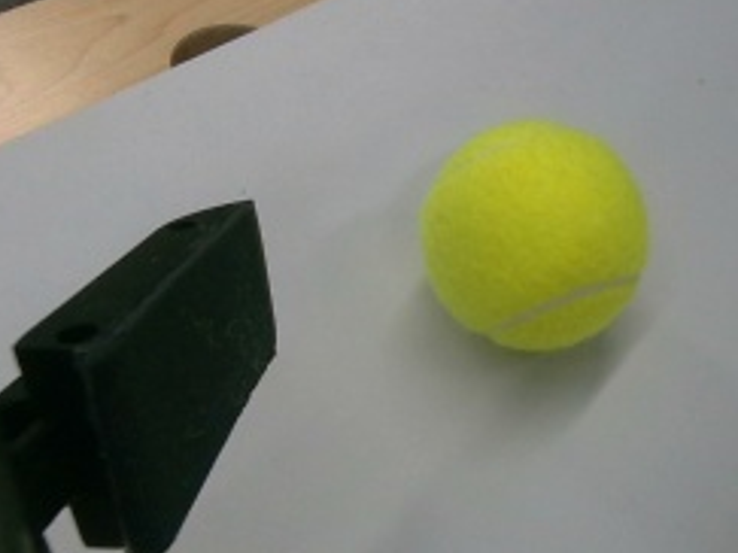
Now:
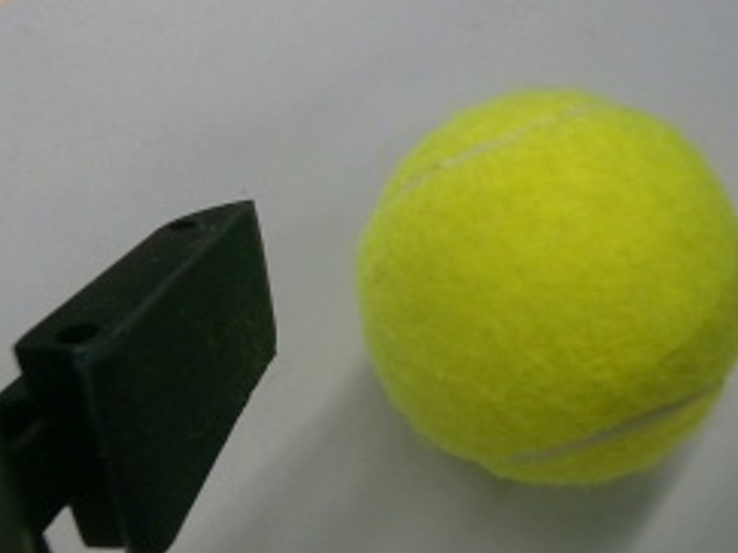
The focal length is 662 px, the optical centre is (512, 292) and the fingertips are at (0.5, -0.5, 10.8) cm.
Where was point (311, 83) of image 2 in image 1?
[371, 125]
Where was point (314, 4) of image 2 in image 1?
[370, 73]
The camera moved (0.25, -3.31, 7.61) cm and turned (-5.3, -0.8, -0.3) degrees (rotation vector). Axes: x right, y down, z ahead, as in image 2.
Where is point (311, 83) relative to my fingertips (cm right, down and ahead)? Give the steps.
Same point in image 1: (371, 125)
Lens distortion: small
With the camera's turn undone = (371, 125) rotated by (5.3, 0.8, 0.3) degrees = (378, 58)
Shift in x = 378 - 311 = 67 px
Pixels from centre = 378 - 512 = -134 px
Depth = (focal length × move right - pixels from centre × move ahead) / shift = (662 × 0.25 - (-134) × 7.61) / 67 = (165.5 - (-1019.74)) / 67 = 1185.24 / 67 = 17.7 cm
Right of the camera = (x - centre x) × depth / focal length = (311 - 512) × 17.7 / 662 = -5.4 cm
Down from the camera = (y - centre y) × depth / focal length = (83 - 292) × 17.7 / 662 = -5.6 cm
Offset = (right, down, depth) - fingertips = (-5.4, -5.6, 17.7) - (0.5, -0.5, 10.8) = (-5.9, -5.1, 6.9) cm
If I closed now, would that point be between the fingertips? no
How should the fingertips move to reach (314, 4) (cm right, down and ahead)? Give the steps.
Same point in image 1: (370, 73)
Lens distortion: small
With the camera's turn undone = (370, 73) rotated by (5.3, 0.8, 0.3) degrees = (376, 3)
Shift in x = 376 - 314 = 62 px
Pixels from centre = 376 - 512 = -136 px
Depth = (focal length × move right - pixels from centre × move ahead) / shift = (662 × 0.25 - (-136) × 7.61) / 62 = (165.5 - (-1034.96)) / 62 = 1200.46 / 62 = 19.4 cm
Right of the camera = (x - centre x) × depth / focal length = (314 - 512) × 19.4 / 662 = -5.8 cm
Down from the camera = (y - centre y) × depth / focal length = (4 - 292) × 19.4 / 662 = -8.4 cm
Offset = (right, down, depth) - fingertips = (-5.8, -8.4, 19.4) - (0.5, -0.5, 10.8) = (-6.3, -7.9, 8.6) cm
If I closed now, would that point be between the fingertips? no
